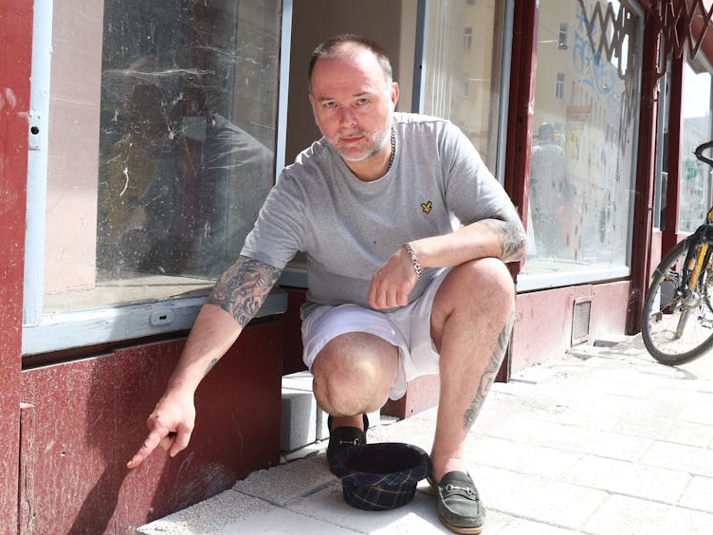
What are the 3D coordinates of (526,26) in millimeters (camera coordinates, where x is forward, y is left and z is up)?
(4334, -913, 1295)

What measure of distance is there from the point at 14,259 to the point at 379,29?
10.1ft

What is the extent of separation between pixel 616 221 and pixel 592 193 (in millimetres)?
653

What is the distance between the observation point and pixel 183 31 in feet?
7.77

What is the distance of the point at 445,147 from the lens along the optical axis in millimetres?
2497

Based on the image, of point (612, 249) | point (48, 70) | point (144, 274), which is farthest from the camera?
point (612, 249)

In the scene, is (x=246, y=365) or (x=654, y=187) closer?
(x=246, y=365)

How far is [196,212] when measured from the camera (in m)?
2.49

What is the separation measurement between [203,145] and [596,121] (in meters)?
4.49

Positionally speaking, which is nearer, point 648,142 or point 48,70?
point 48,70

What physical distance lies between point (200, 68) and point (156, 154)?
0.32 m

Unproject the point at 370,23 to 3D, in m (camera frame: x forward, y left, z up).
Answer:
(4.40, -0.07, 1.33)

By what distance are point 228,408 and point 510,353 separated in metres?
2.24

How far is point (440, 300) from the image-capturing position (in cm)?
248

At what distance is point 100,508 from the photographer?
2027 millimetres

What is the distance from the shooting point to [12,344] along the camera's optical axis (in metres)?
1.70

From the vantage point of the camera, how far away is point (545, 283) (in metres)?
4.88

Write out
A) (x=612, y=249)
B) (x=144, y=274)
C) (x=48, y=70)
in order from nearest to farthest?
1. (x=48, y=70)
2. (x=144, y=274)
3. (x=612, y=249)

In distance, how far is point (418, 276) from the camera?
244 cm

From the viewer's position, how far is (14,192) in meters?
1.66

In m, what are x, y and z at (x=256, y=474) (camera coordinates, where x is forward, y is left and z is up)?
(2.57, 0.32, -0.65)

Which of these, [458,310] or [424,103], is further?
[424,103]

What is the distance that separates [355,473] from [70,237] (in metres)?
1.03
